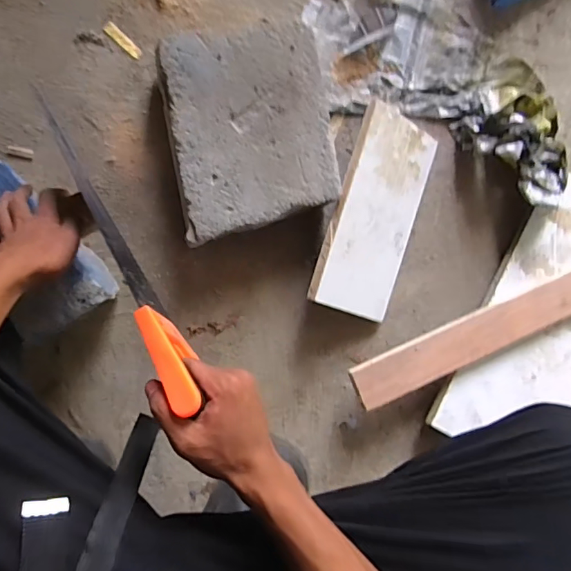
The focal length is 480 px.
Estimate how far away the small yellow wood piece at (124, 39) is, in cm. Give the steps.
Edge pixels: (105, 24), (140, 58)
True size ≈ 6.4 cm
Size in pixels = √((140 - 105)² + (58 - 24)²) = 49 px
Distance = focal length · true size / size in pixels = 480 · 6.4 / 49 = 62.7 cm
